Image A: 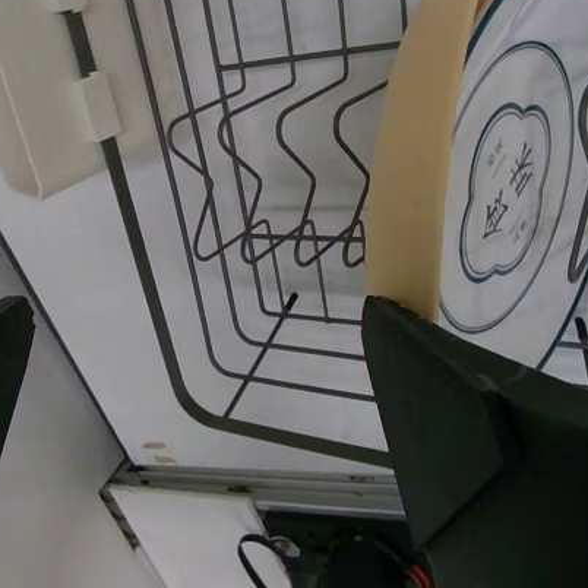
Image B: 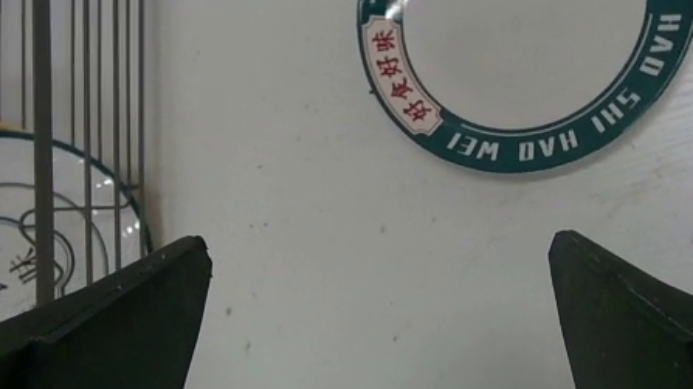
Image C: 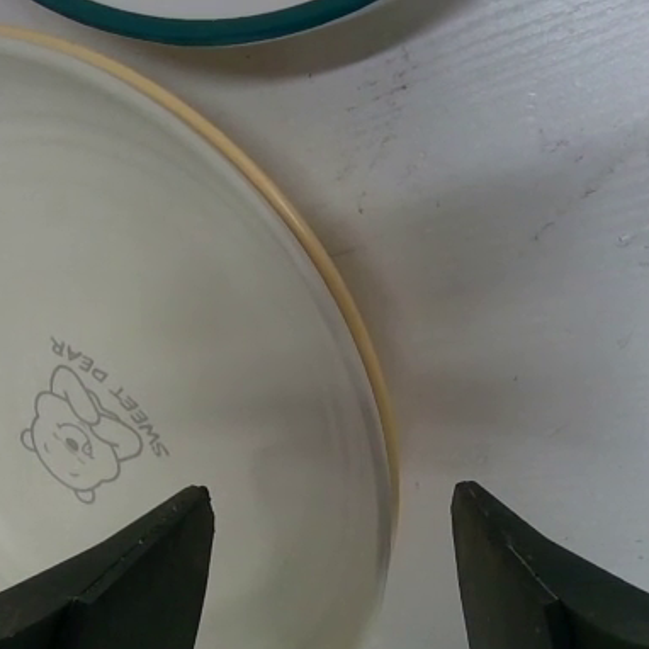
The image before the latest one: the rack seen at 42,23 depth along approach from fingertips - 8.2 inches.
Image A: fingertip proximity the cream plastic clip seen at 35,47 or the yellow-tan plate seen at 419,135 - The yellow-tan plate.
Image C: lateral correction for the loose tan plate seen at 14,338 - 3.6 inches left.
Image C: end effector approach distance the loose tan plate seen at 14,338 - 2.3 inches.
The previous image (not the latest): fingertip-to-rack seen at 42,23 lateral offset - 7.9 inches left.
